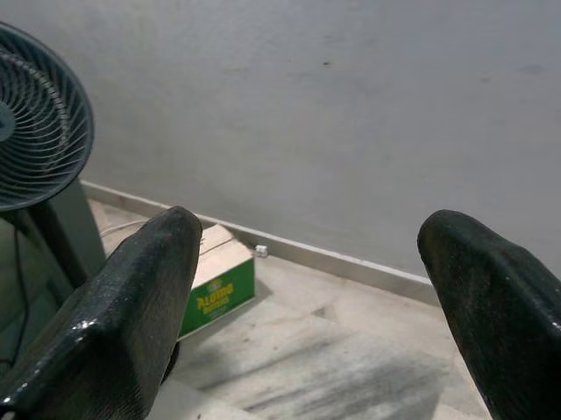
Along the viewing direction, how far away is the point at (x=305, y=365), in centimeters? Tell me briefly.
That's 93.3 centimeters.
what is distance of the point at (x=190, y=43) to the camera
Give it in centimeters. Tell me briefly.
94.4 centimeters.
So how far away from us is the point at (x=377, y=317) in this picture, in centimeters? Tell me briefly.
Maybe 104.3 centimeters.
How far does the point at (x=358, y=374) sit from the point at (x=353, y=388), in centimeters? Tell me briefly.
My estimate is 3.9 centimeters.
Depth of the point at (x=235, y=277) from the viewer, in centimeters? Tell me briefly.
Its depth is about 100.1 centimeters.
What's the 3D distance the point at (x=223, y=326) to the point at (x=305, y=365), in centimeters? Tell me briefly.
About 26.0 centimeters apart.
